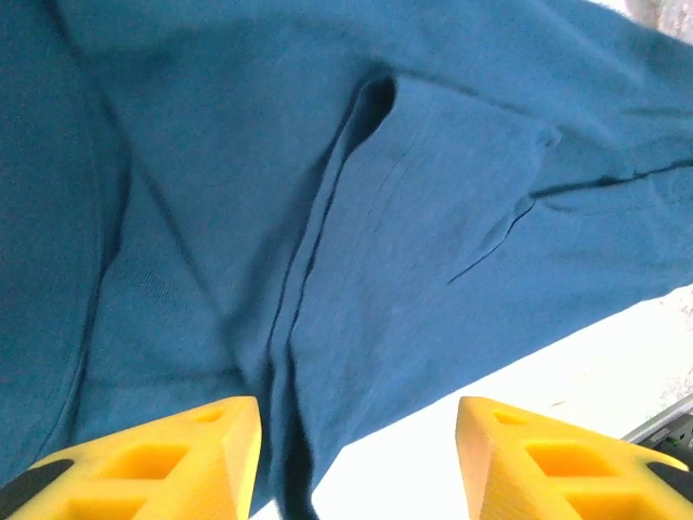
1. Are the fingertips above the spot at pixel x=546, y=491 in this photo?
yes
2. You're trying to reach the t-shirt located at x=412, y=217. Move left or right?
right
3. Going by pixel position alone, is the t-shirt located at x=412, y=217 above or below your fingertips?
above
